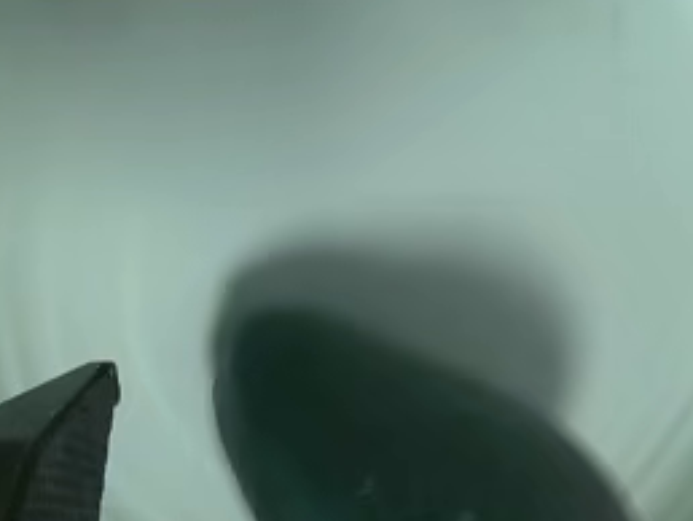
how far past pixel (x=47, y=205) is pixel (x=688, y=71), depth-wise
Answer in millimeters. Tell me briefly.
The depth gap between pixel (x=47, y=205) and the farther pixel (x=688, y=71) is 43 millimeters.

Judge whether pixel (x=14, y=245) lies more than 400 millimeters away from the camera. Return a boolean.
false

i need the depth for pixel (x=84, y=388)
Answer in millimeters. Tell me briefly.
Pixel (x=84, y=388) has a depth from the camera of 115 millimeters.

